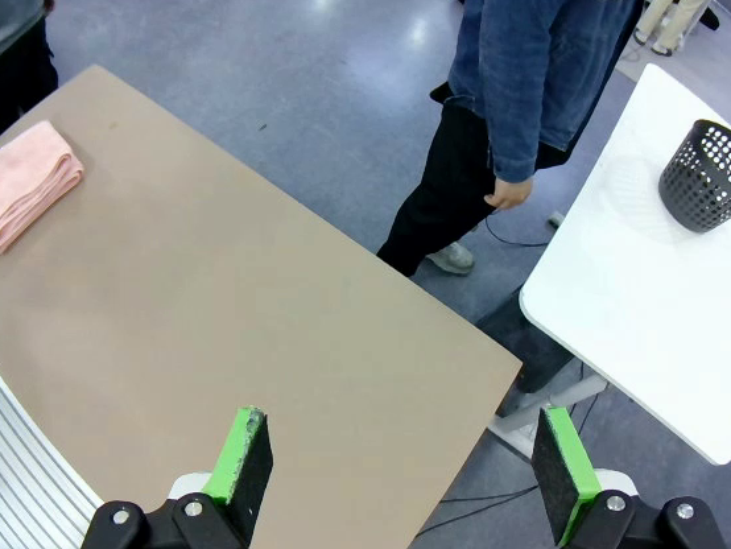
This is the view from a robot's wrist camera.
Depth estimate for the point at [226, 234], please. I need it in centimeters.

81.2 cm

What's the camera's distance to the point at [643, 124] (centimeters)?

116.6 cm

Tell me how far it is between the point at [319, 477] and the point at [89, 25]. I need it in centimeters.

310.7 cm

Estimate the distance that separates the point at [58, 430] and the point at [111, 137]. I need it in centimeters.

59.7 cm

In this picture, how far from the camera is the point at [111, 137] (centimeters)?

88.2 cm

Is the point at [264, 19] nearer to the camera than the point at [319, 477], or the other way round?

the point at [319, 477]

